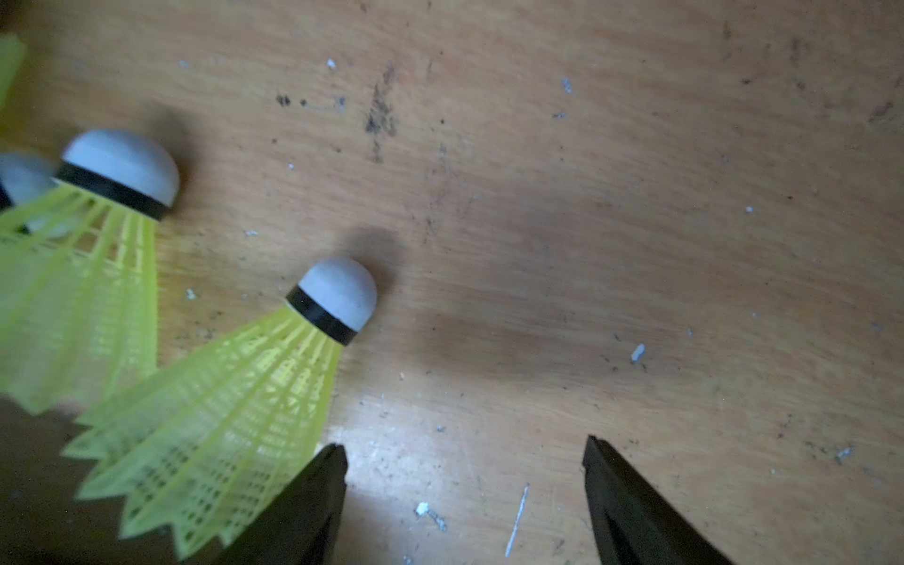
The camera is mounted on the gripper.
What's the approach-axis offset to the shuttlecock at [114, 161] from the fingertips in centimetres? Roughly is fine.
Around 4 cm
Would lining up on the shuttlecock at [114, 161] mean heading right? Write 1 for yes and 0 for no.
0
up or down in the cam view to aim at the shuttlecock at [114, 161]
Up
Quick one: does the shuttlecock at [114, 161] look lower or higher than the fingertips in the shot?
Higher
